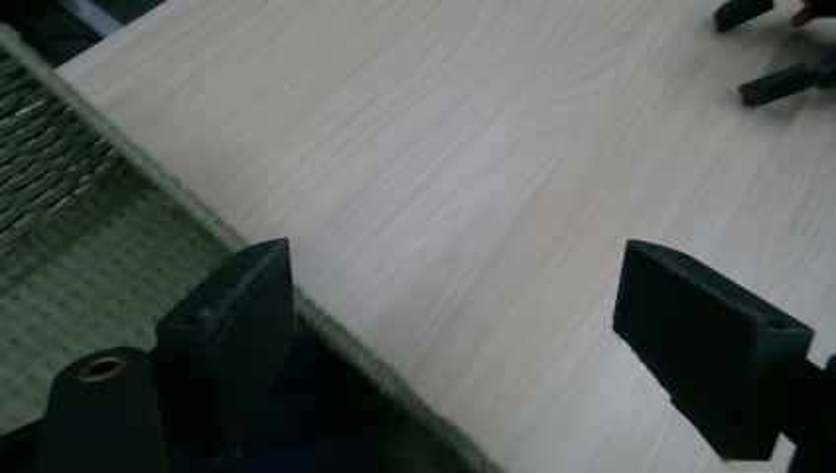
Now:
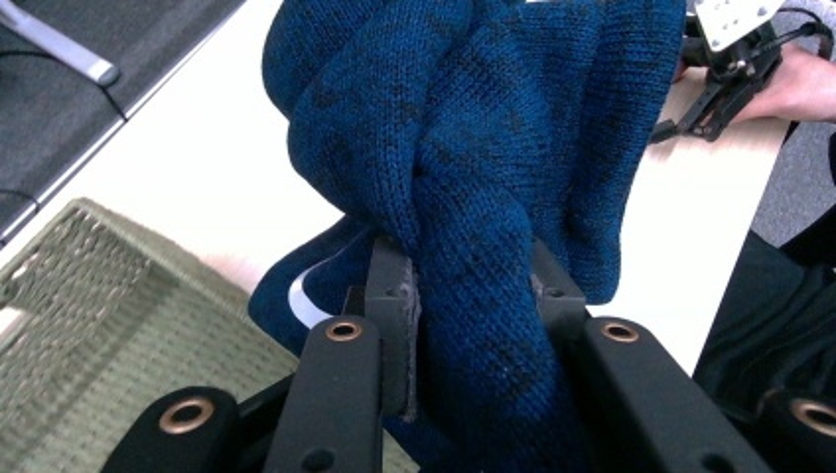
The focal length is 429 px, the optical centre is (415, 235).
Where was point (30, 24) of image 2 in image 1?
[92, 11]
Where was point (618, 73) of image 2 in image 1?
moved
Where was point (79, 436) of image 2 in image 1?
out of view
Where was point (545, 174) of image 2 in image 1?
out of view
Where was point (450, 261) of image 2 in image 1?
out of view
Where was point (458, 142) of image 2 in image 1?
out of view
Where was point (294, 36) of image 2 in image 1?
out of view
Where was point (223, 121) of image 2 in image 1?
[235, 34]
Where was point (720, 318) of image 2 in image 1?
out of view
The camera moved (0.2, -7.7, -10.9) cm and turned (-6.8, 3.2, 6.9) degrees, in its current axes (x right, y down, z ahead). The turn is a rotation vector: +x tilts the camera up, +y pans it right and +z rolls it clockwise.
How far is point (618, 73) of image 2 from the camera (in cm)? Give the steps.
Same point in image 1: it moved, so can't triangulate
Depth ≈ 9.4 cm
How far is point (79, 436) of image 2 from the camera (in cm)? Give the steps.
Same point in image 1: out of view, so can't triangulate
Depth ≈ 34.8 cm
